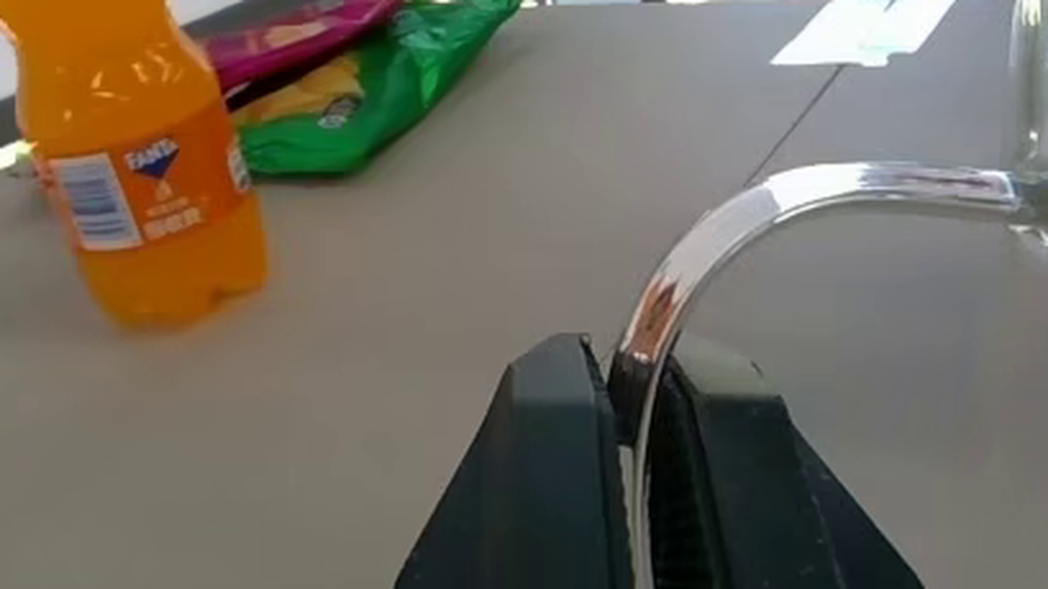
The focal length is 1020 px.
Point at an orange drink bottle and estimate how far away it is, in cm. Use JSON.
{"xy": [121, 80], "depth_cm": 30.1}
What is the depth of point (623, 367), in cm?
8.7
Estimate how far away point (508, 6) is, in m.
0.557
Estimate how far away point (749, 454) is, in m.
0.073
